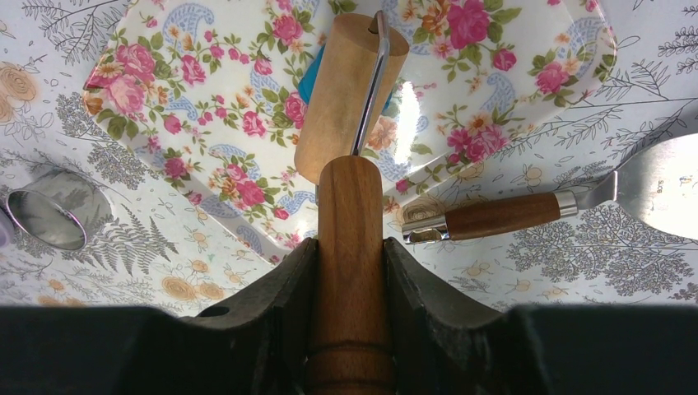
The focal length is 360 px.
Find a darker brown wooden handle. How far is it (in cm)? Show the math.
Location: (498, 217)
Edge pixels: (447, 226), (558, 206)
Size in the image = √((558 − 447)² + (226 − 206)²) = 113 px
Physical size ≈ 7.6 cm
Depth = focal length × physical size / size in the image = 360 × 7.6 / 113 = 24.2 cm
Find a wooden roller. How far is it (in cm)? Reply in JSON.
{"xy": [337, 99], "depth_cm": 17.8}
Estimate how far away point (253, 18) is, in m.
0.22
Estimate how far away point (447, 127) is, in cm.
24.2
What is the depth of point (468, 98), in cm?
22.8
